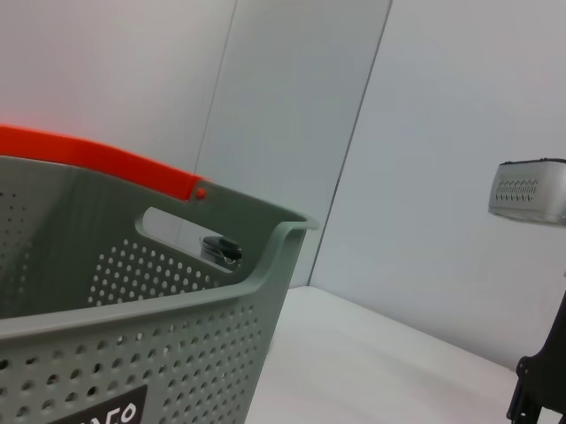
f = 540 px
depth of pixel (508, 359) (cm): 83.2
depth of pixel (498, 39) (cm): 83.6
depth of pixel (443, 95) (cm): 87.6
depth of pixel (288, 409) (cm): 51.0
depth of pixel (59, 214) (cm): 46.9
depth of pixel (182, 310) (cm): 25.2
